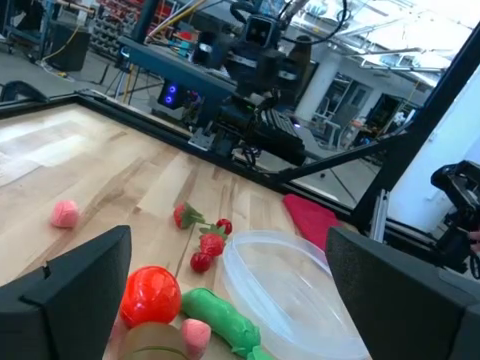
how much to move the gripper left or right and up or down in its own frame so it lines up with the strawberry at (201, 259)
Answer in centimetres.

Left by 1.0 centimetres and down by 17.7 centimetres.

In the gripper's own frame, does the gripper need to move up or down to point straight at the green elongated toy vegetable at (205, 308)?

Down.

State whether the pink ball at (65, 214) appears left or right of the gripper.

Left.

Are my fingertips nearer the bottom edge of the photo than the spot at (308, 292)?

No.

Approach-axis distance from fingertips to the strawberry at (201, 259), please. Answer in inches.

Approximately 10.2 inches.

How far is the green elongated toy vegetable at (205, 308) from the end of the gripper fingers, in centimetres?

Approximately 24.7 centimetres.

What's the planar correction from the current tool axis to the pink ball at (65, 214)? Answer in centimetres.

Left by 17.2 centimetres and down by 11.1 centimetres.

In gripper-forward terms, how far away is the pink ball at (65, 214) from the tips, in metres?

Approximately 0.252 metres.

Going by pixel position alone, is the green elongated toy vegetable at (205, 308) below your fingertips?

Yes.

